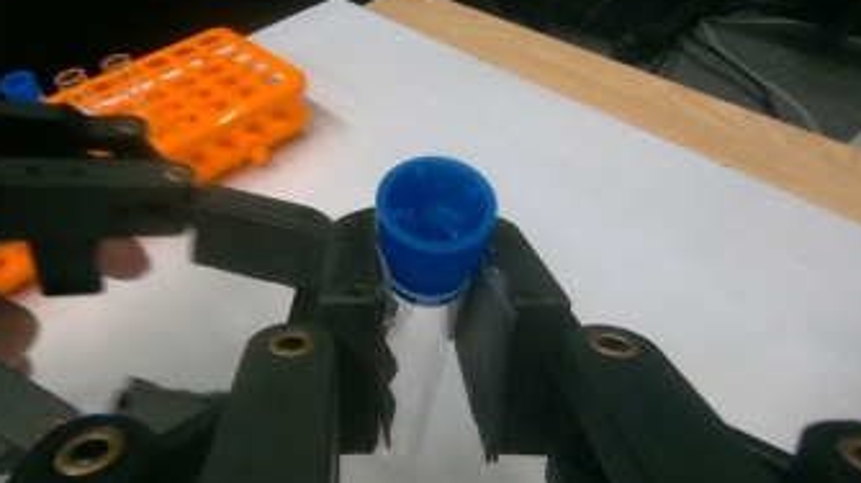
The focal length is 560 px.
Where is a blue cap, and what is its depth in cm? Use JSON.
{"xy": [435, 196], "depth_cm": 9.3}
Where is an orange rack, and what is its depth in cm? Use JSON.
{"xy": [214, 93], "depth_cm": 37.4}
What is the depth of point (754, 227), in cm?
30.3
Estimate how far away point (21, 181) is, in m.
0.131
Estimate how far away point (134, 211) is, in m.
0.143
